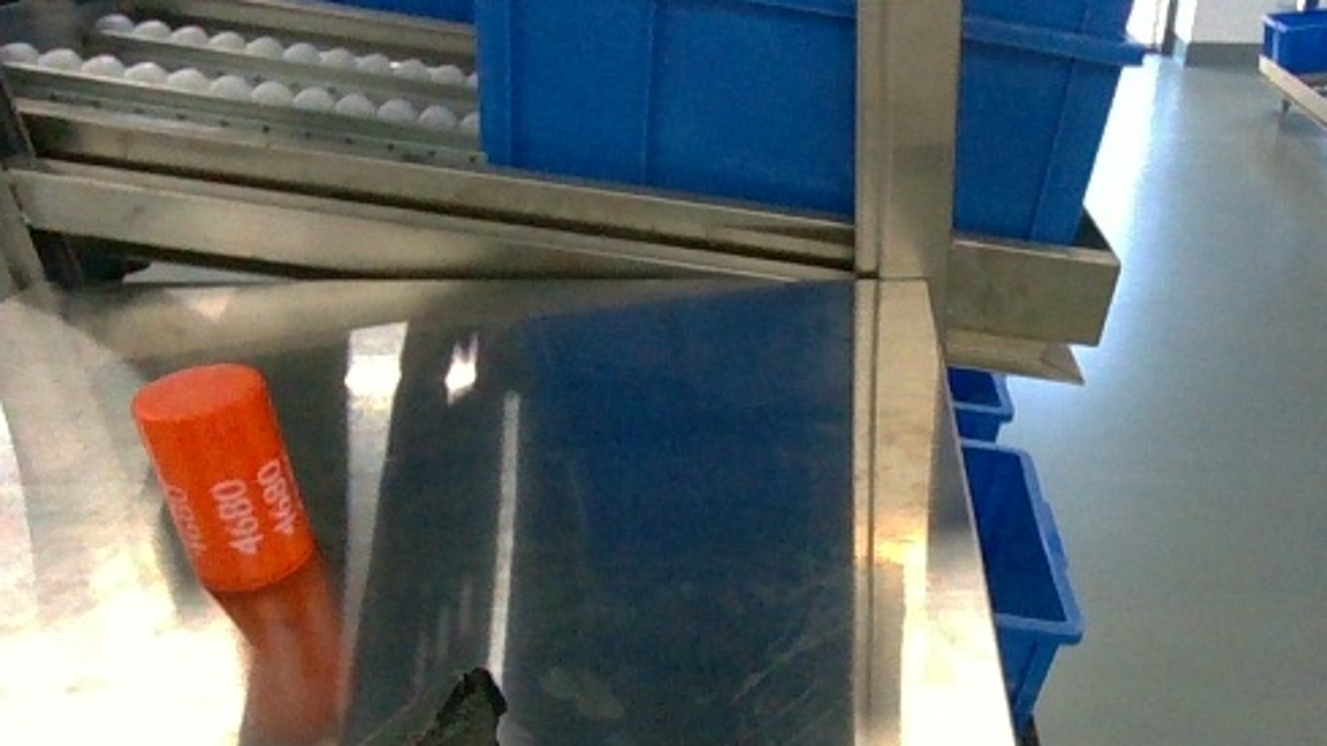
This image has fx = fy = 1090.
What is the longest measurement of the capacitor at pixel (223, 478)? [m] Just the number.

0.093

I want to know how far the capacitor at pixel (223, 478) is from the camera. [m] Just the number.

0.421

